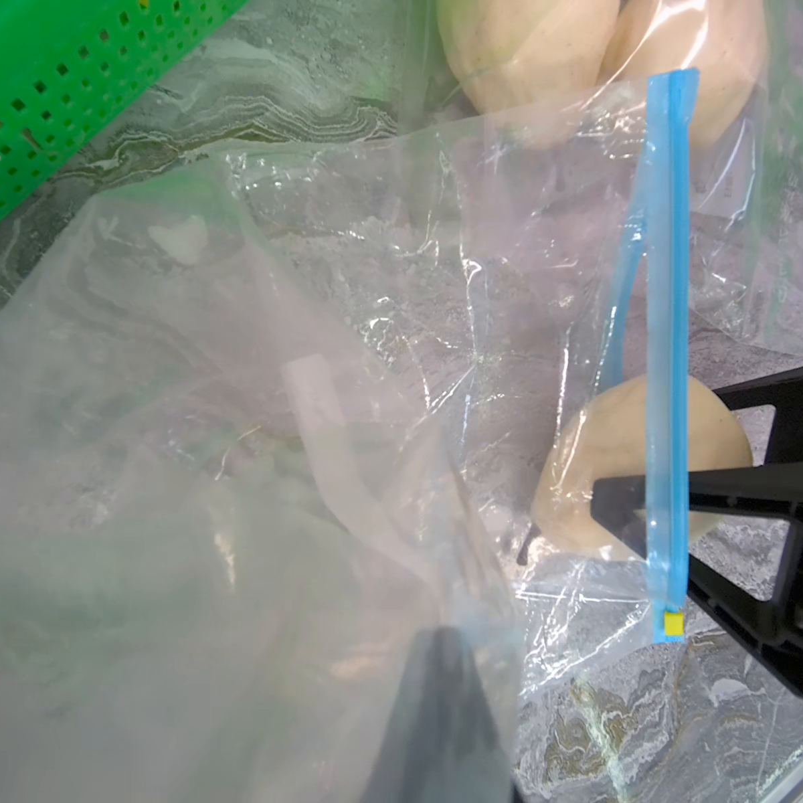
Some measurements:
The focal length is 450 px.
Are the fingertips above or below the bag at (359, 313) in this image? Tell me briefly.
The fingertips appear below the bag at (359, 313) in the image.
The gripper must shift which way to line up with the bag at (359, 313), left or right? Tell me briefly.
Relative to my fingers, the bag at (359, 313) is on my left.
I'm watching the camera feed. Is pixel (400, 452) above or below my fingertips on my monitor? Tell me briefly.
In the photo, pixel (400, 452) is above the fingertips.
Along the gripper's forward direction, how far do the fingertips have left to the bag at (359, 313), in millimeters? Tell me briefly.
To be level with the bag at (359, 313), the gripper must still advance 133 millimeters.
